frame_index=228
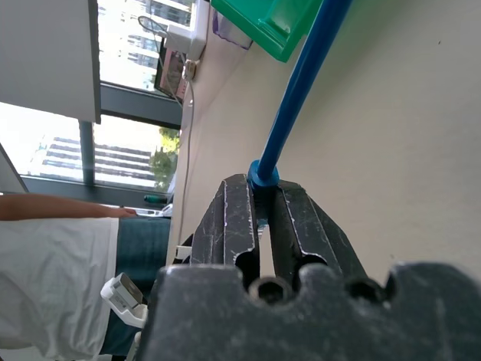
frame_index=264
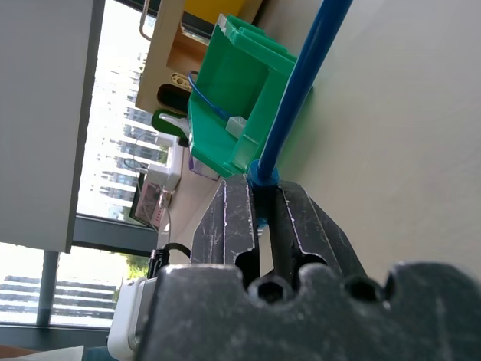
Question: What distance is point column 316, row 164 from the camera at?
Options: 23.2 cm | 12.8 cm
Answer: 23.2 cm

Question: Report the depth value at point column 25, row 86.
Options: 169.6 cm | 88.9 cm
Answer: 88.9 cm

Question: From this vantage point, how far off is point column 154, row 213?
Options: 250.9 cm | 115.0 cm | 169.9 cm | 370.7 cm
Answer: 115.0 cm

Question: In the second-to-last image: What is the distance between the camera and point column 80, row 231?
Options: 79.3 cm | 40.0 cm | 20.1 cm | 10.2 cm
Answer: 79.3 cm

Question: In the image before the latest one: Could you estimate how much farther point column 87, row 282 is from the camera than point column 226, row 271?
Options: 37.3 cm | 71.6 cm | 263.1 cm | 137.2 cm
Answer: 71.6 cm

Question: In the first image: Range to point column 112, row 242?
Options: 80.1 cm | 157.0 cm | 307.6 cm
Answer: 80.1 cm

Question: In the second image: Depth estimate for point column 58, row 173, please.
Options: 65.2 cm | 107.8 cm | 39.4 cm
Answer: 107.8 cm

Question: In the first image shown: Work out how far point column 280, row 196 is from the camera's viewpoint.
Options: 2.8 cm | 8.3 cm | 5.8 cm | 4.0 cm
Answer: 8.3 cm

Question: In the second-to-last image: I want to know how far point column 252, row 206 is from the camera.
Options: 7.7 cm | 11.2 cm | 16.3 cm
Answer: 7.7 cm

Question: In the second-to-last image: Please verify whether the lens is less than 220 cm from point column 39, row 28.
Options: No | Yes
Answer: Yes

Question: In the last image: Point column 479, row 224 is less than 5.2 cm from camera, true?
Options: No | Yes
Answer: No

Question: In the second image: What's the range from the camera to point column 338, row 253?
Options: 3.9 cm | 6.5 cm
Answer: 6.5 cm

